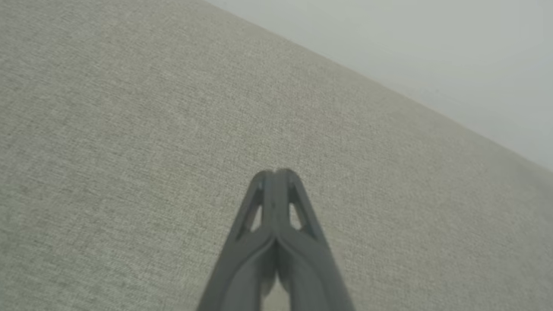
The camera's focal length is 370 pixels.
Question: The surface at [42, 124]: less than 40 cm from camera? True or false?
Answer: true

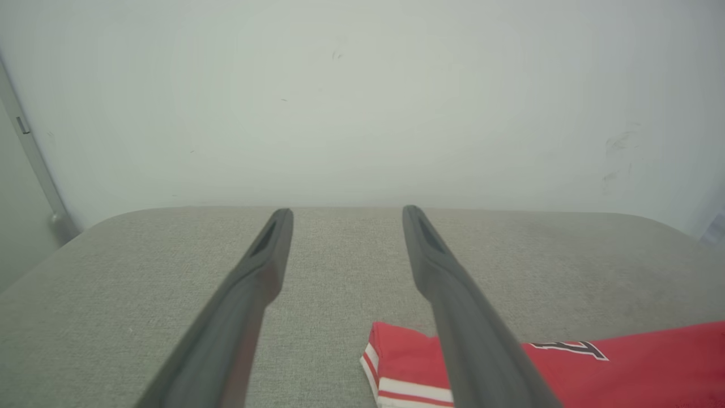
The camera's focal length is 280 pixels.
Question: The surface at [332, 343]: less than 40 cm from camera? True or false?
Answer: true

